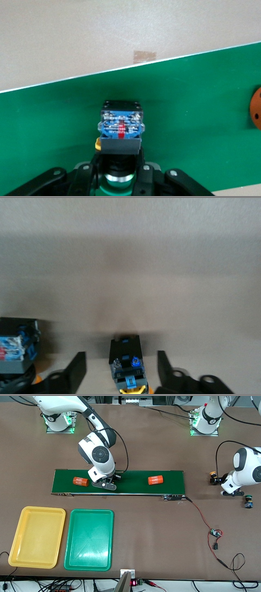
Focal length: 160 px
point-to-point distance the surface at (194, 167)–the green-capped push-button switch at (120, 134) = 0.095 meters
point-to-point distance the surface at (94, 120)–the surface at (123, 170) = 0.052 meters
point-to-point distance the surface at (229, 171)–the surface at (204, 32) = 0.166 meters
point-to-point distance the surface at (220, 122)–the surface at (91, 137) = 0.127 meters
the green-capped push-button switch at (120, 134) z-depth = 0.126 meters
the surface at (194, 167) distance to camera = 0.165 meters
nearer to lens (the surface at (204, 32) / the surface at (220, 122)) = The surface at (220, 122)
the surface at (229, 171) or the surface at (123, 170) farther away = The surface at (229, 171)
